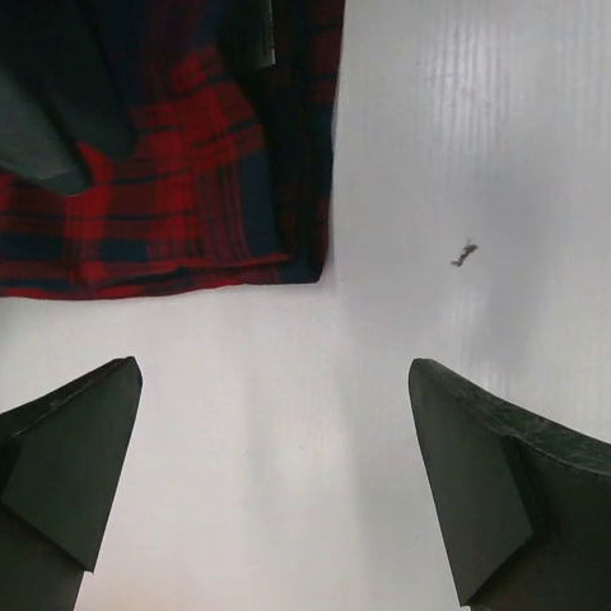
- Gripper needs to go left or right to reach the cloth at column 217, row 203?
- Left.
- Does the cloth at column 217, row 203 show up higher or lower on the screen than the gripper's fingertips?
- Higher.
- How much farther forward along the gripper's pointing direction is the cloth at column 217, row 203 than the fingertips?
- 0.10 m.
